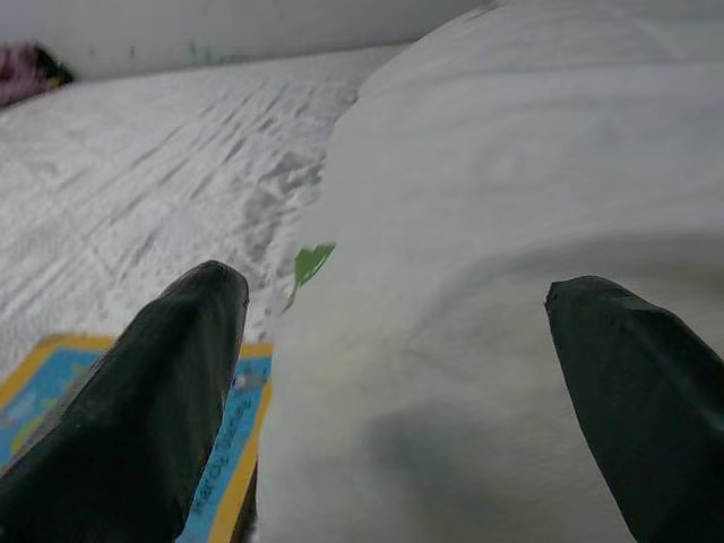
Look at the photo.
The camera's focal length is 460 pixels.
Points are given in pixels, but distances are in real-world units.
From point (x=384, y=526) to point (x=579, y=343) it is 8 centimeters.
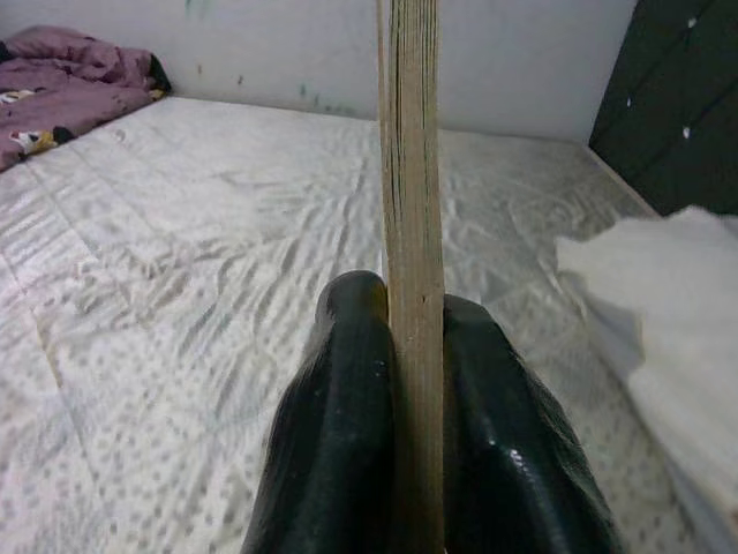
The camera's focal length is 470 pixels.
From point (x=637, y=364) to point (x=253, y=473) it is 40 centimeters.
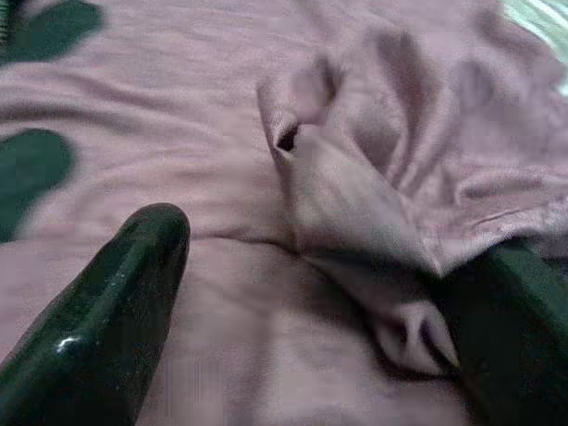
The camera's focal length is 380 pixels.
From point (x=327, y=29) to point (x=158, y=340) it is 26 centimeters.
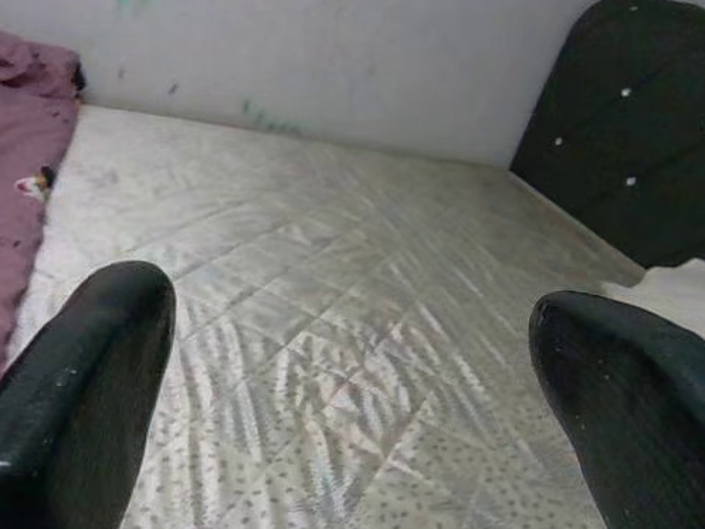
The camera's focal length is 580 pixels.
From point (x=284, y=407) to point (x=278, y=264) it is 32 centimeters.
